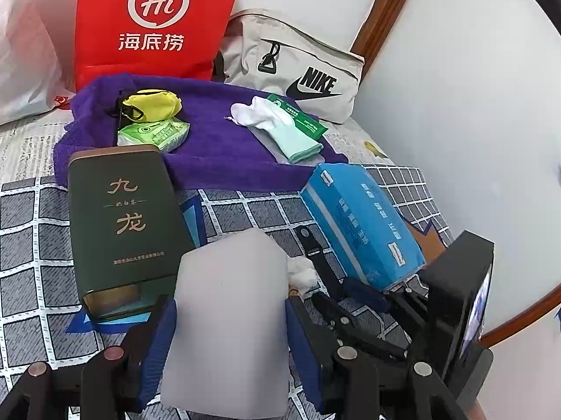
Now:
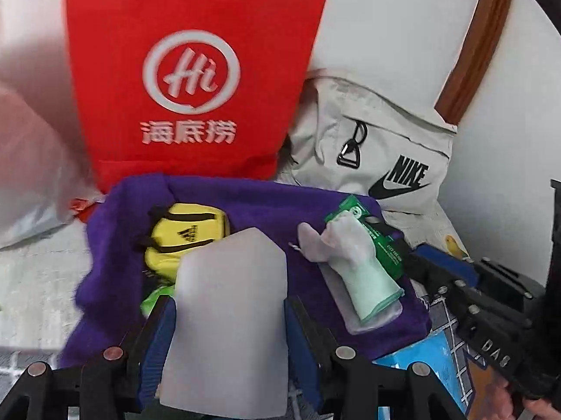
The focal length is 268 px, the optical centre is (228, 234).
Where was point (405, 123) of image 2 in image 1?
[312, 46]
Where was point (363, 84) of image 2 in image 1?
[276, 18]
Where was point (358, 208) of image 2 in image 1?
[279, 101]
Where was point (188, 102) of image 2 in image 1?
[153, 20]
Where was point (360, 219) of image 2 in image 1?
[281, 107]
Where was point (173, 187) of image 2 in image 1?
[136, 81]
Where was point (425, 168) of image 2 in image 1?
[333, 80]
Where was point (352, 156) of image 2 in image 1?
[270, 65]
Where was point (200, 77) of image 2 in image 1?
[163, 4]
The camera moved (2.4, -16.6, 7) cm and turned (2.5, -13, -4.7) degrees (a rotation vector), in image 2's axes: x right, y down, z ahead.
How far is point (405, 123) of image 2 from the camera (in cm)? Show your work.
In image 1: (312, 46)
Lens distortion: too large to triangulate
Depth by eye ≈ 29.6 cm
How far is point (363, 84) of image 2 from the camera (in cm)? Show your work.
In image 1: (276, 18)
Lens distortion: too large to triangulate
Depth by eye ≈ 26.6 cm
